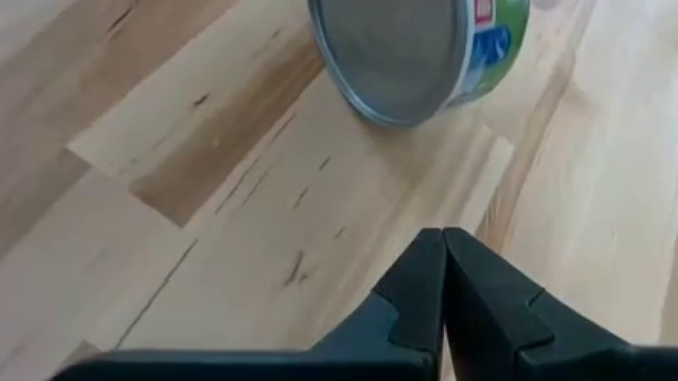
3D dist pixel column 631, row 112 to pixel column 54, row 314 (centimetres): 26.6
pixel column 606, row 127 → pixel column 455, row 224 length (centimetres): 11.1
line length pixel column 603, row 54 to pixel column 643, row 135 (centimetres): 5.2
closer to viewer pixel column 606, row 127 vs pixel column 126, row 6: pixel column 126, row 6
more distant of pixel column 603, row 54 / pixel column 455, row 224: pixel column 603, row 54
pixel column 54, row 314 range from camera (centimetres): 14.9
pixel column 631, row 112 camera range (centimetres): 24.8
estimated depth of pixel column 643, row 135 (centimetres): 24.4
